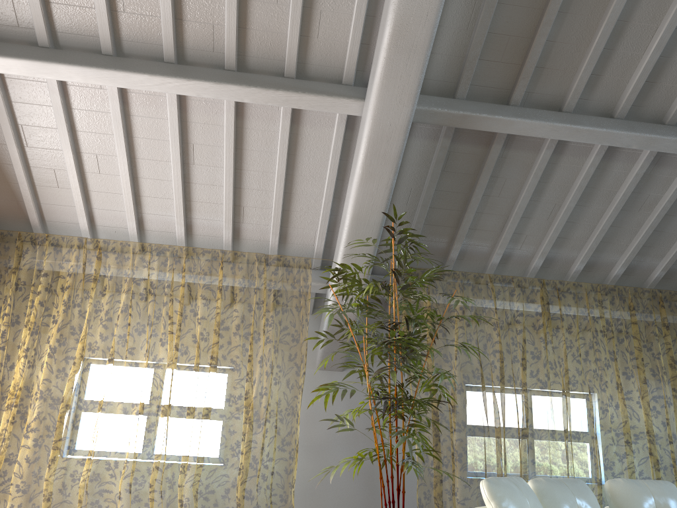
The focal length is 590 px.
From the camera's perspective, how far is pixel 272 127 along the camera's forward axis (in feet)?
15.2

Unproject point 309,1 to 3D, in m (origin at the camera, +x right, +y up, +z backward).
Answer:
(-0.20, 1.70, -3.95)

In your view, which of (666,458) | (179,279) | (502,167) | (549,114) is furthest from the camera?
(179,279)

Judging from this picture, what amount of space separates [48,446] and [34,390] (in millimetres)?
2277

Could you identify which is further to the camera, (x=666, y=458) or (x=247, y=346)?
(x=247, y=346)

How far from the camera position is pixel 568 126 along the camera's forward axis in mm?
4372

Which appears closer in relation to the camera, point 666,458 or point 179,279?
point 666,458

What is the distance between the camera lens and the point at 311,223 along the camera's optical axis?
539 cm

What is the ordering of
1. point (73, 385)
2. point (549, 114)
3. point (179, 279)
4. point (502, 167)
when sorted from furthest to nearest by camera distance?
point (73, 385) > point (179, 279) > point (502, 167) > point (549, 114)

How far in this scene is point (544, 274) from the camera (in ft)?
19.4

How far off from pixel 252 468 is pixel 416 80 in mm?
9209

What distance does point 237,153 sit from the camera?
4813mm

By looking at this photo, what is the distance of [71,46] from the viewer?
4148 millimetres

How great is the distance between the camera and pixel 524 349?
47.6 ft

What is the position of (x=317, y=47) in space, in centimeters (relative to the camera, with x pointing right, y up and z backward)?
(-15, 147, -418)

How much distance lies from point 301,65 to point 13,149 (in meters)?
2.42

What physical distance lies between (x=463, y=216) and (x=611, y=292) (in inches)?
254

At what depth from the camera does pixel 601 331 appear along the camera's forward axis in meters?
10.6

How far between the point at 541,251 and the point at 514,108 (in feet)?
5.58

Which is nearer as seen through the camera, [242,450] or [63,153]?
[63,153]

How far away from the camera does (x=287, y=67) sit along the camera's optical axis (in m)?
4.21

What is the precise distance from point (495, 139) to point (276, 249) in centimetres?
220

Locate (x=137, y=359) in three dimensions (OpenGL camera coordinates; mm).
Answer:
(-4392, -2301, -12792)
